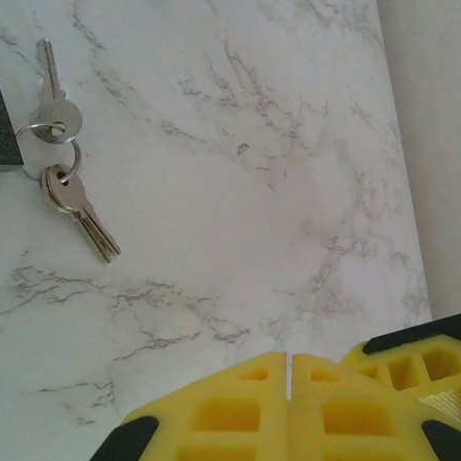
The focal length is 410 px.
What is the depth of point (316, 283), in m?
0.30
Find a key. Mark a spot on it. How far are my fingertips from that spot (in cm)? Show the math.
Where the fingertips would meet: at (289, 376), depth ≈ 9.5 cm
Key: at (68, 197), depth ≈ 14.1 cm
Ahead = object depth − fingertip depth = 14.1 − 9.5 = 4.6 cm
Right of the fingertips ≈ -7.7 cm
Down from the fingertips ≈ -4.7 cm
Straight-line distance = √(ahead² + right² + down²) = √(4.6² + (-7.7)² + (-4.7)²) = 10.1 cm
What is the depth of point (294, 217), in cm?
28.8
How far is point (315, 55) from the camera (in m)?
0.36
